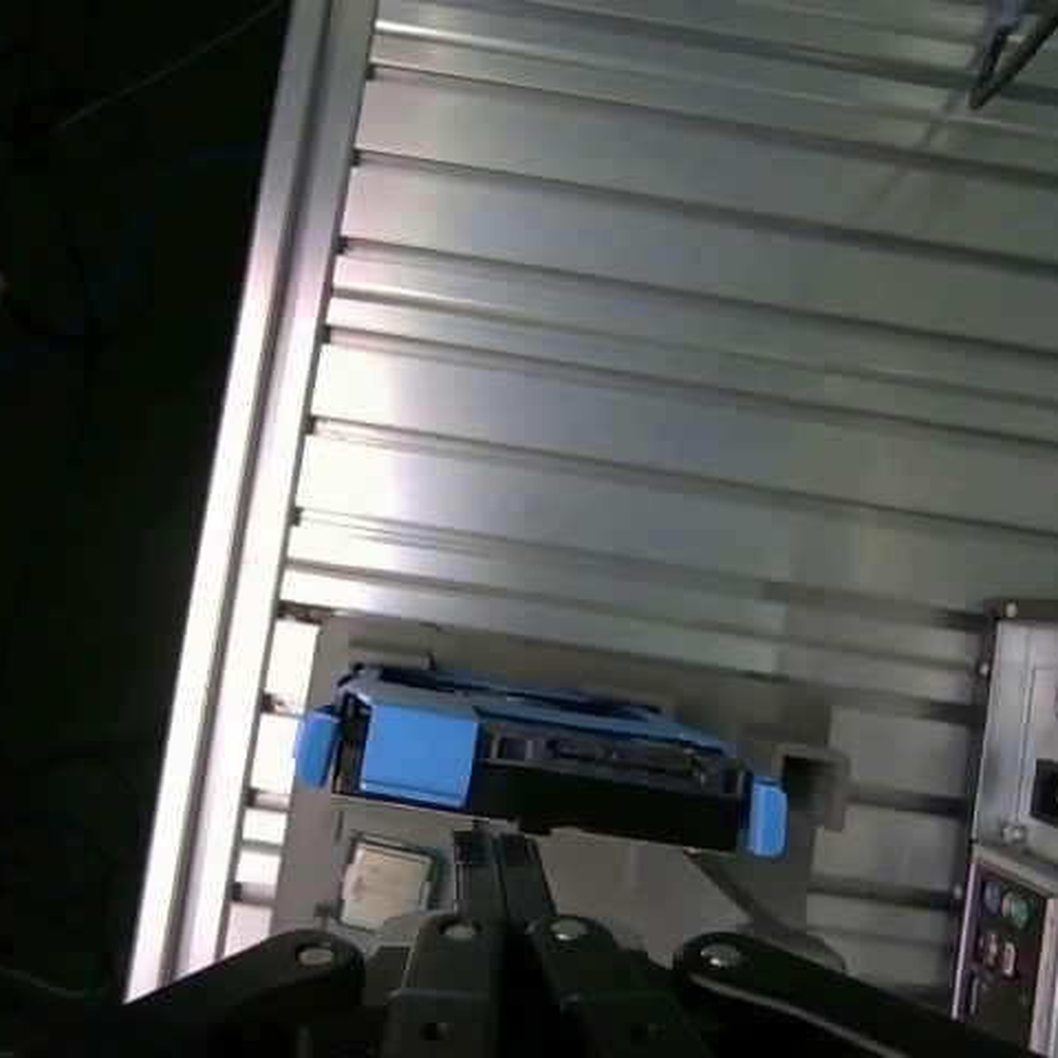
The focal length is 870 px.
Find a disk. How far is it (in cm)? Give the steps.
Pixel: (545, 772)
Edges: (302, 721), (782, 798)
Apparent size = sqrt((782 - 302)^2 + (798 - 721)^2) = 486 px
True size ≈ 11.4 cm
Depth = focal length * true size / apparent size = 870 * 11.4 / 486 = 20.4 cm
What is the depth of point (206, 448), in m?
1.187
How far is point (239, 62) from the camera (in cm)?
122.1
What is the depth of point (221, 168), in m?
1.210
